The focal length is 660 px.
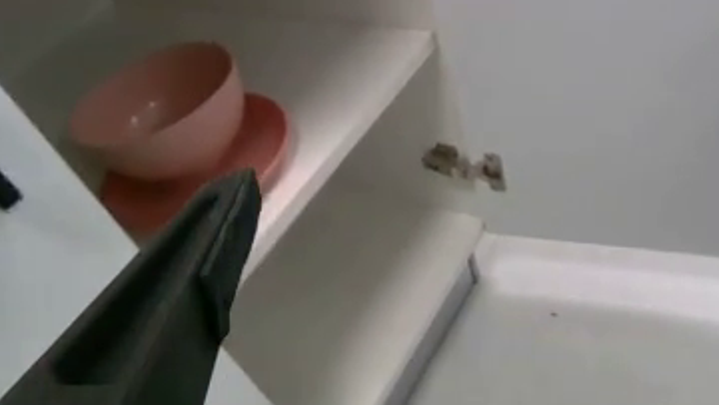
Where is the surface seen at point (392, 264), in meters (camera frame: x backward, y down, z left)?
(-0.842, 0.080, -0.045)

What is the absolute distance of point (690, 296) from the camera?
2.700 feet

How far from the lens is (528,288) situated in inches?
35.35

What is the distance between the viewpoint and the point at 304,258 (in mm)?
878

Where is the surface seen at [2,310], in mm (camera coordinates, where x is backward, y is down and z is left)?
(-355, 54, 174)

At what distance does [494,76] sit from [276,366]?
0.409 meters

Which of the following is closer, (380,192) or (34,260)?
(34,260)

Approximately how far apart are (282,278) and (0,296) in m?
0.517

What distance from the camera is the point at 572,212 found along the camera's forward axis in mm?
776

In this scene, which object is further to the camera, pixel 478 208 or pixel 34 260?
pixel 478 208

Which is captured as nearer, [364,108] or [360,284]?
[364,108]

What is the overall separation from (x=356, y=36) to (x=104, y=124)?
0.260 metres

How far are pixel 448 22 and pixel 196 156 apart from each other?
282 mm

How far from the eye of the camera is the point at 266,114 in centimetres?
62.1

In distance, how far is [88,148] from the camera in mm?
570

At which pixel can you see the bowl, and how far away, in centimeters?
(156, 96), 65.0 centimeters

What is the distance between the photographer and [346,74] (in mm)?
669

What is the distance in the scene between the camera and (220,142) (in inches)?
22.83
